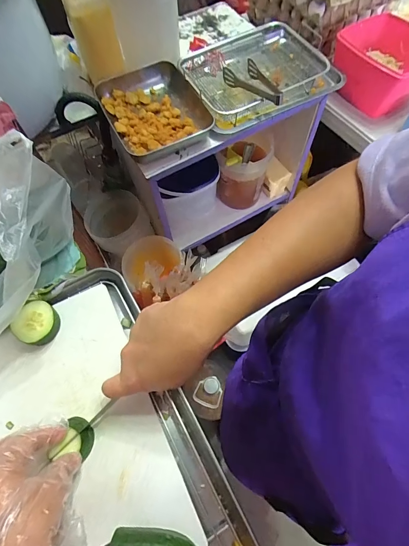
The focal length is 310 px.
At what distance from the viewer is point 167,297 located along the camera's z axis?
739 mm

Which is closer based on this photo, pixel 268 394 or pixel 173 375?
pixel 173 375

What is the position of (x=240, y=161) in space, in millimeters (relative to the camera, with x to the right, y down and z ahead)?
(99, -306, 847)

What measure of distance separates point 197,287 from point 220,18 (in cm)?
94.1

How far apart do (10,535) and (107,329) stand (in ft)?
0.608

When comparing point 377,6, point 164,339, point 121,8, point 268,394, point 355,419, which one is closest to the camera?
point 355,419

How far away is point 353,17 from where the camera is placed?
2.707 feet

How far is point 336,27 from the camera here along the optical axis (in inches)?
31.92

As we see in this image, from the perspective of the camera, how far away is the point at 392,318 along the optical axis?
17.7 centimetres

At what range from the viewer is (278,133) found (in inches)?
31.77

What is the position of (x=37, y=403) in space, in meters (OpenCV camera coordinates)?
(-0.172, 0.134, 0.319)

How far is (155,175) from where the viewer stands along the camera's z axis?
2.131ft

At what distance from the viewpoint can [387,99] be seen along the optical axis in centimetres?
71.4

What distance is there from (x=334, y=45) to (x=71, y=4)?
2.237 ft

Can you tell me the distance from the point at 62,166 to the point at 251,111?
0.537 metres

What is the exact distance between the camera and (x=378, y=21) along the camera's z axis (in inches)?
29.96

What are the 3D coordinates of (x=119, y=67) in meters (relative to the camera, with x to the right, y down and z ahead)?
(-0.194, -0.469, 0.704)

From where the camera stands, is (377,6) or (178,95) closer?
(178,95)

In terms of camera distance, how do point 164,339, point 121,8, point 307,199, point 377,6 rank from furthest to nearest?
point 377,6 → point 121,8 → point 307,199 → point 164,339

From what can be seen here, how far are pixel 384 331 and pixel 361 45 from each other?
2.976 ft

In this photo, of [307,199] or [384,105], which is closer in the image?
[307,199]

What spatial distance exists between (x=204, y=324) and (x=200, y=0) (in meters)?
1.982

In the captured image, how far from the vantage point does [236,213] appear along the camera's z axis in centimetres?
102.6
